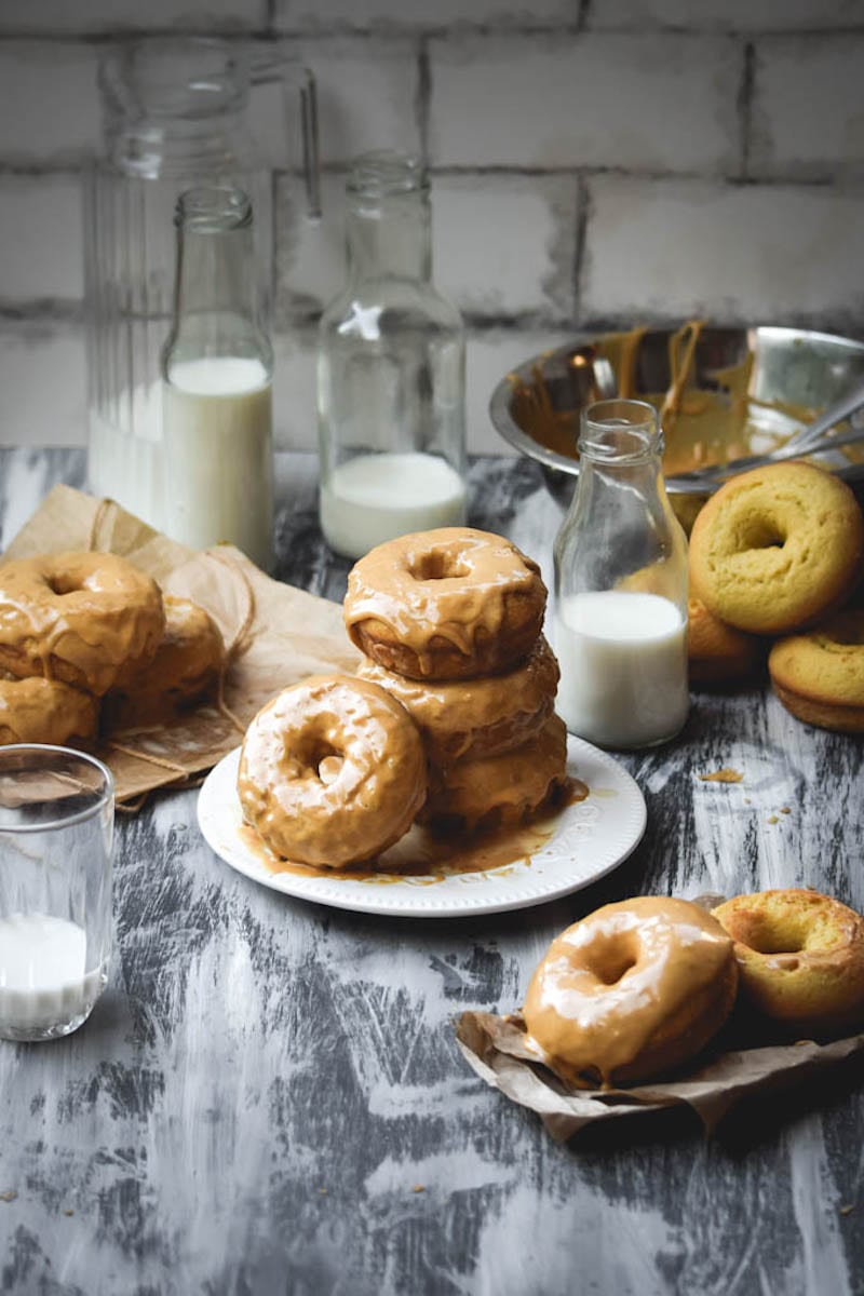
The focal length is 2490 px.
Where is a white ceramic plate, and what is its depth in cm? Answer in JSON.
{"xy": [455, 893], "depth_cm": 105.6}
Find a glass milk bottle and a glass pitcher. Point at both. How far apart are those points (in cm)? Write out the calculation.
Glass milk bottle: at (388, 370), depth ≈ 137.6 cm
Glass pitcher: at (138, 232), depth ≈ 135.0 cm
Gap across the image ≈ 15.3 cm
Depth gap = 137.6 − 135.0 = 2.6 cm
Distance = √(gap across the image² + depth gap²) = √(15.3² + 2.6²) = 15.5 cm
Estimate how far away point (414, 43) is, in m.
1.467
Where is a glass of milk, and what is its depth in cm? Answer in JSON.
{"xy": [621, 585], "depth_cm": 120.2}
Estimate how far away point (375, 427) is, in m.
1.391
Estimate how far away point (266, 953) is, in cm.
104.5
